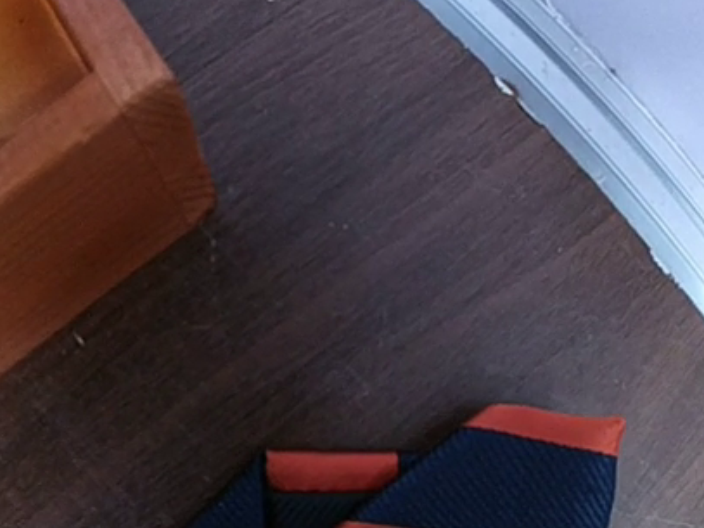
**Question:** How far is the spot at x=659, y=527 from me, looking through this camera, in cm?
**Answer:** 10.3

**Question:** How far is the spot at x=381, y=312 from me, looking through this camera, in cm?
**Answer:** 10.8

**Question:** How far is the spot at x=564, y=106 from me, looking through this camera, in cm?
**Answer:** 14.0

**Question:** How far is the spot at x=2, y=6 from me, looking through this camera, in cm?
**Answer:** 11.0

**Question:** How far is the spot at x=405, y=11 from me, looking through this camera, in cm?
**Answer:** 12.2

